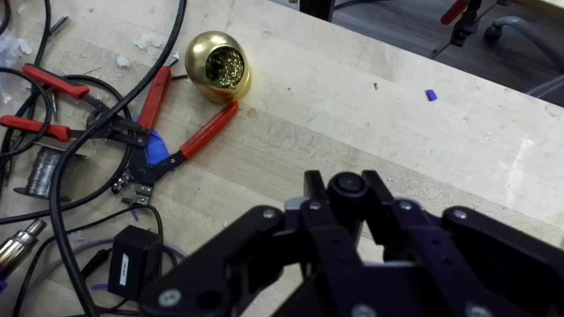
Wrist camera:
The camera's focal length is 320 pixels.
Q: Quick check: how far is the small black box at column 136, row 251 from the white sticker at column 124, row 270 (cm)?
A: 2.7
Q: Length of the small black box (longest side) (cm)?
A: 7.4
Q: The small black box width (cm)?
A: 5.3
